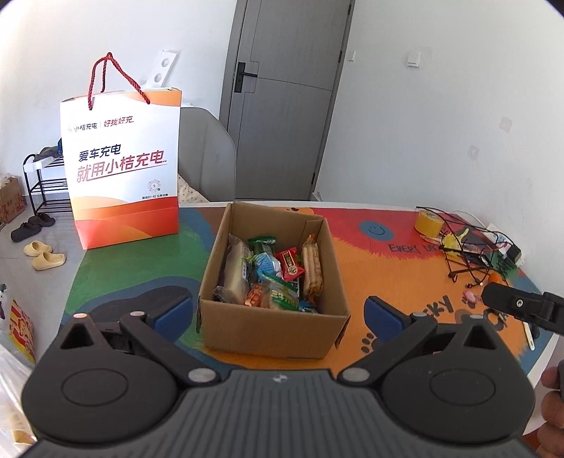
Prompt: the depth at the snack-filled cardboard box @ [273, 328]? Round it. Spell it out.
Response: twenty-six centimetres

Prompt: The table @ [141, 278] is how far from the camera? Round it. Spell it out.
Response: thirty-seven centimetres

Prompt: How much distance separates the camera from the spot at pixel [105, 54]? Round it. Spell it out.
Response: one hundred eighteen centimetres

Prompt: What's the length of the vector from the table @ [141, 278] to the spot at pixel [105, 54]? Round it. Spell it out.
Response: one hundred eighty-five centimetres

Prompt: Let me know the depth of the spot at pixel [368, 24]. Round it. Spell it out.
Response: one hundred thirty centimetres

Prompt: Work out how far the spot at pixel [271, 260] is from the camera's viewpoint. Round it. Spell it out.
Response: thirty-six centimetres

